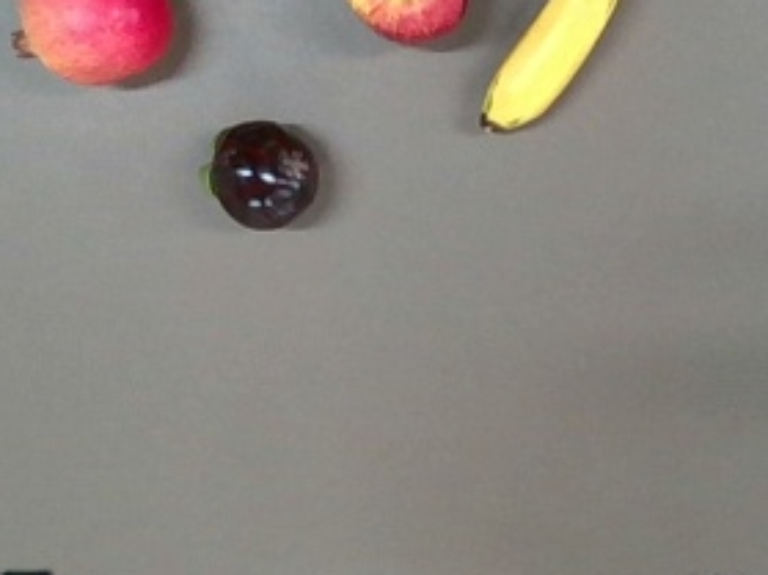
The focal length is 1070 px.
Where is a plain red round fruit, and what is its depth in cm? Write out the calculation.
Position in the image: (94, 12)
Edge pixels: (20, 15), (172, 15)
Apparent span = 172 - 20 = 152 px
Real span ≈ 7.8 cm
Distance from the camera = focal length * real span / apparent span = 1070 * 7.8 / 152 = 54.9 cm
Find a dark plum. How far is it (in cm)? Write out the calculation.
Position in the image: (260, 174)
Edge pixels: (221, 133), (301, 213)
Apparent span = sqrt((301 - 221)^2 + (213 - 133)^2) = 113 px
Real span ≈ 6.2 cm
Distance from the camera = focal length * real span / apparent span = 1070 * 6.2 / 113 = 58.7 cm
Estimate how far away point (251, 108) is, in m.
0.627
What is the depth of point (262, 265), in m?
0.638
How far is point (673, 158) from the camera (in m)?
0.617
